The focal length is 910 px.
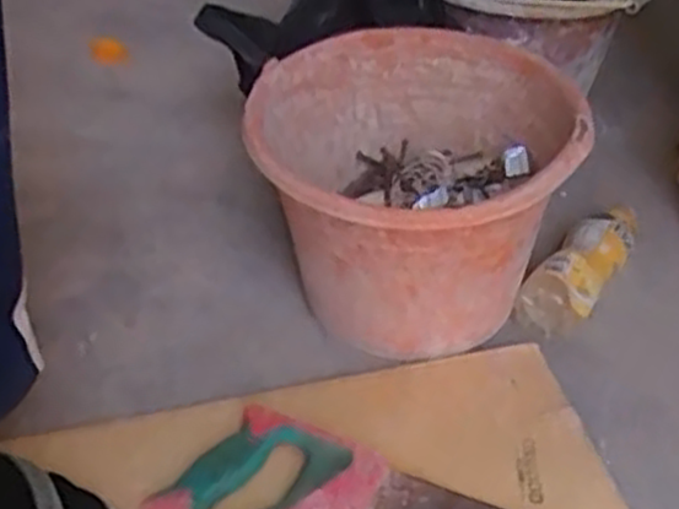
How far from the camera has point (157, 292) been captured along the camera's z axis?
84.3cm

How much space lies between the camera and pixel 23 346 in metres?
0.599

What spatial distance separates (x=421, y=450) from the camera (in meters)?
0.687

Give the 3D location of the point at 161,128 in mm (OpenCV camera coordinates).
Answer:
(-202, -144, 1059)

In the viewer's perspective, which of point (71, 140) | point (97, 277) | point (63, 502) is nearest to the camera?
point (63, 502)

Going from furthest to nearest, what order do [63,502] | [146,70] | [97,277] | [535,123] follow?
[146,70]
[97,277]
[535,123]
[63,502]

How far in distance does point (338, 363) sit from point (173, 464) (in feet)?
0.530

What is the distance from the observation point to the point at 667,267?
0.861 meters

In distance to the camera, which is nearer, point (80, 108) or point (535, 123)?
point (535, 123)

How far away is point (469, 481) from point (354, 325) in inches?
6.15

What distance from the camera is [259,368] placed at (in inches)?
29.83

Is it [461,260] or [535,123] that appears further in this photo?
[535,123]

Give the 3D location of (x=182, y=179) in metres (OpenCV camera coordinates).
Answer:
(-0.165, -0.079, 0.975)

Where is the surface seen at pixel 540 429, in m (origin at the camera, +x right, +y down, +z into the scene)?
(0.157, 0.137, 0.701)

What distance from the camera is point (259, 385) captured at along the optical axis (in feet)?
2.442

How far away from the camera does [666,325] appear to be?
0.821 meters

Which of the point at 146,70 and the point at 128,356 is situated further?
the point at 146,70

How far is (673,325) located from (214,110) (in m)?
0.578

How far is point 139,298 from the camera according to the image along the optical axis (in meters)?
0.835

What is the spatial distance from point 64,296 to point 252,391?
0.197 metres

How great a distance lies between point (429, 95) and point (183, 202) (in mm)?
275

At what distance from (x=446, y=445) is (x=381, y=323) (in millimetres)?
109

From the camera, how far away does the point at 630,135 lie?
3.531 ft
